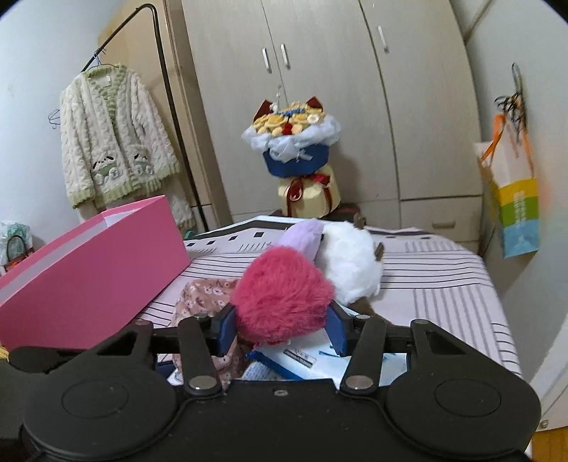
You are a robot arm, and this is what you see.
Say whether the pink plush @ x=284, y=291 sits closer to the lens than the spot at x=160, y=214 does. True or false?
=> true
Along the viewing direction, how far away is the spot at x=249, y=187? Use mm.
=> 1060mm
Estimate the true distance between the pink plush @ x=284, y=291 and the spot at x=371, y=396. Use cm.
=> 7.9cm
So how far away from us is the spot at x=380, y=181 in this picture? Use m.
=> 0.890m
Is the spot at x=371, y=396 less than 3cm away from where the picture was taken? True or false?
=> false
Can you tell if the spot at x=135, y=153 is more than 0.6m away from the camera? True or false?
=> true
